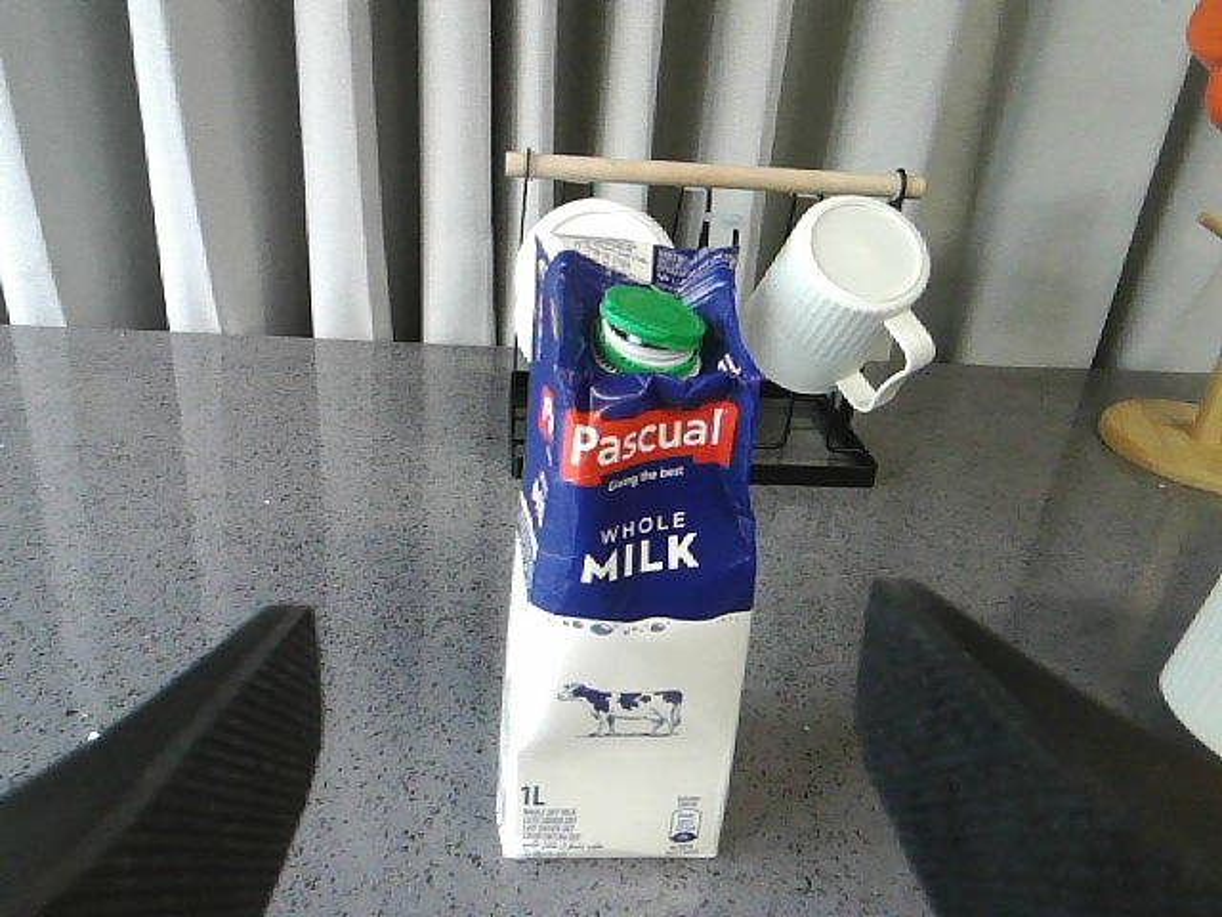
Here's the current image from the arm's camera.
Am I right that the cup seen at (x=846, y=277) is wider than 6 centimeters? (yes/no)
Answer:
yes
Give the depth of the cup seen at (x=846, y=277) relative to the camera. Report lengths in centimeters. Just the number.
Answer:
49.4
